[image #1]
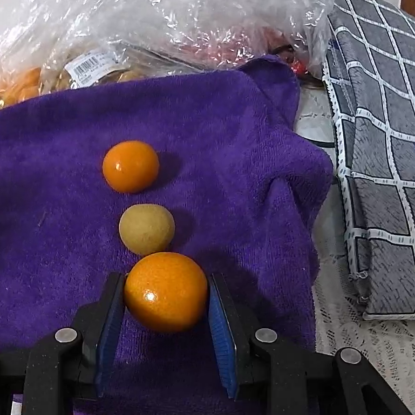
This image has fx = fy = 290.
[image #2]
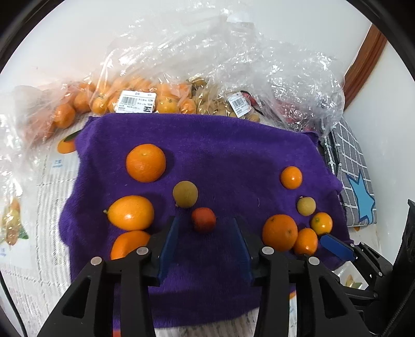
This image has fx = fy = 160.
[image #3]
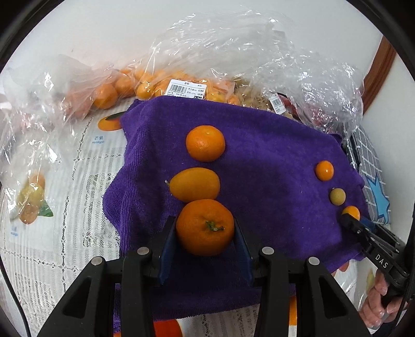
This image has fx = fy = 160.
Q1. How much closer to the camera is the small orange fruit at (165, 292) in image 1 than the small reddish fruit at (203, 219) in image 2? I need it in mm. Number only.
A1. 36

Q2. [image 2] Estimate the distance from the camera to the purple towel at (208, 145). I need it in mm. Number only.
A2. 202

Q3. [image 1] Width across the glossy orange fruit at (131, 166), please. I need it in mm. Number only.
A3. 33

